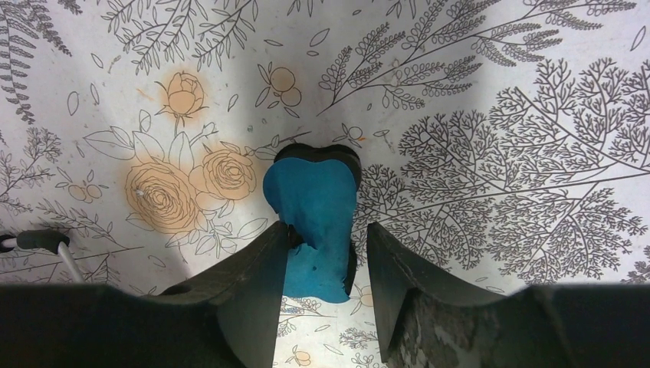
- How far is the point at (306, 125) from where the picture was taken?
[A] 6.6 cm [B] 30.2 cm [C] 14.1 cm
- C
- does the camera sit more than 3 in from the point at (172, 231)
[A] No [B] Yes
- B
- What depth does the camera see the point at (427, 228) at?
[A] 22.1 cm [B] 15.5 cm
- B
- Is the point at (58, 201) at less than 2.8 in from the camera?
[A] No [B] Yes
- A
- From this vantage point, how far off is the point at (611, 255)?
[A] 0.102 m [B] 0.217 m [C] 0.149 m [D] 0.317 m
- C
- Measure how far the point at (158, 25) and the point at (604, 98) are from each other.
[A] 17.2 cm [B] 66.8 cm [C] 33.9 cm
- A
